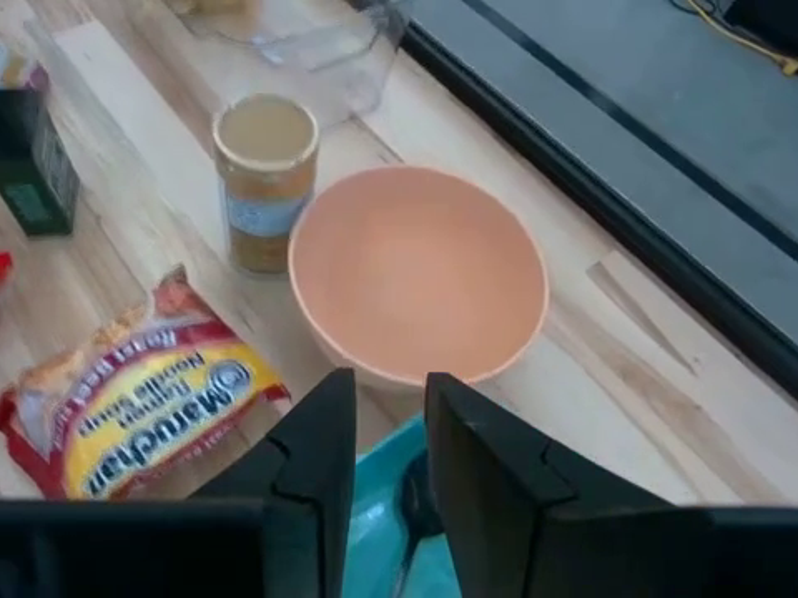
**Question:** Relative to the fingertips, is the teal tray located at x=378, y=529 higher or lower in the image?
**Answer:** lower

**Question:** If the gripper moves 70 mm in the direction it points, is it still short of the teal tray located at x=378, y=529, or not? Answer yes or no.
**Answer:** yes

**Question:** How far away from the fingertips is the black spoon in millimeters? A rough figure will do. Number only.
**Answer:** 214

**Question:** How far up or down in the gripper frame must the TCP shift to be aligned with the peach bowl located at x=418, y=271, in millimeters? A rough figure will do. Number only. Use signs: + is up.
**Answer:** -56

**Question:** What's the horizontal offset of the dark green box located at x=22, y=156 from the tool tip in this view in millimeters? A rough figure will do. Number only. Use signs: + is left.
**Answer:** +194

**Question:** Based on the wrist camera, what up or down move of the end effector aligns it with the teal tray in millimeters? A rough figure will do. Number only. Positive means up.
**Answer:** -166

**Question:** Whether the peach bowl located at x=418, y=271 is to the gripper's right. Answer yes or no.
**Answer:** yes

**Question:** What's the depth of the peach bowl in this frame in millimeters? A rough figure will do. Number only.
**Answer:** 371

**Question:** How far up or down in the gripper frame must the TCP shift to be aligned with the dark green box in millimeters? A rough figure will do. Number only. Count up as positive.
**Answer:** +25

